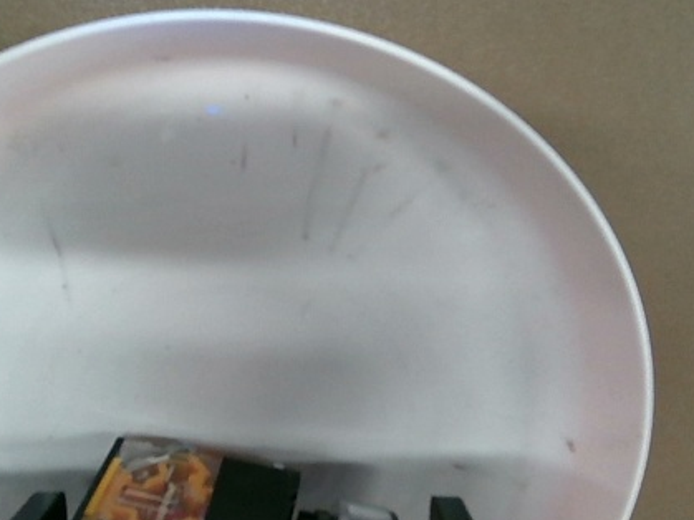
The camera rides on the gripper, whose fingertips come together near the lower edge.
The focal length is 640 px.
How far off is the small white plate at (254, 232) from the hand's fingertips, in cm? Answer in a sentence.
The small white plate at (254, 232) is located 7.5 cm from the end effector's fingertips.
